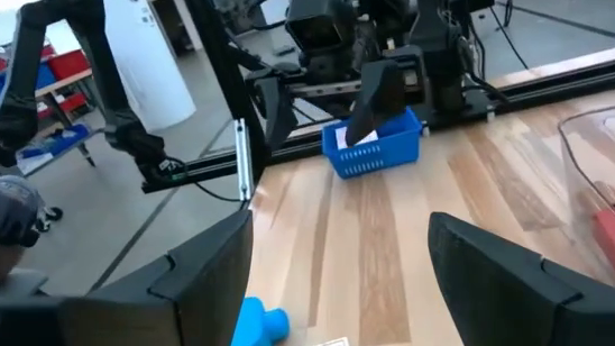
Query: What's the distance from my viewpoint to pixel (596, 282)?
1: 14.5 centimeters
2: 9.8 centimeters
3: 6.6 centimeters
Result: 3
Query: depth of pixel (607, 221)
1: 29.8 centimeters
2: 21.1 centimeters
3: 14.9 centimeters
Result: 1
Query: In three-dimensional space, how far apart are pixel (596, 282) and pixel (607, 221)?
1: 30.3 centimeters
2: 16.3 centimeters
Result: 1
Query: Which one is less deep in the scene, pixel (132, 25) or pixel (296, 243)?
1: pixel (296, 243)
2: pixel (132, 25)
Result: 1
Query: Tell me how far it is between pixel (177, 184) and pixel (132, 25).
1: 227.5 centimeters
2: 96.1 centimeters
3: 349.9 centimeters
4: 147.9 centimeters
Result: 3
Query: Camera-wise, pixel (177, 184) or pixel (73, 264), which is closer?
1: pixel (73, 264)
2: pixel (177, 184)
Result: 2
